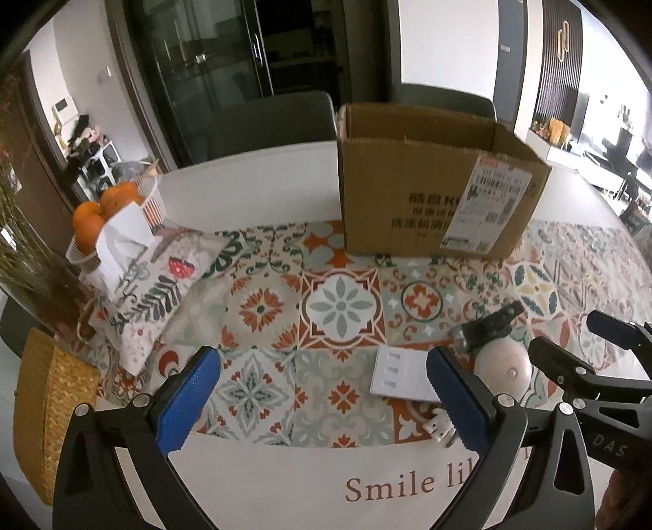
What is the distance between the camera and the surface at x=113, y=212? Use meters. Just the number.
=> 0.302
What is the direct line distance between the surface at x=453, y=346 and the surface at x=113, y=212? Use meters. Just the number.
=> 0.527
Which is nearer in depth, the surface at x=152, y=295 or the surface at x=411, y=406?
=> surface at x=411, y=406
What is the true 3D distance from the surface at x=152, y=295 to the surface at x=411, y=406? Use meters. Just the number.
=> 0.309
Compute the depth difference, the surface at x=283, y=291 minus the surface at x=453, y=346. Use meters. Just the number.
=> 0.065
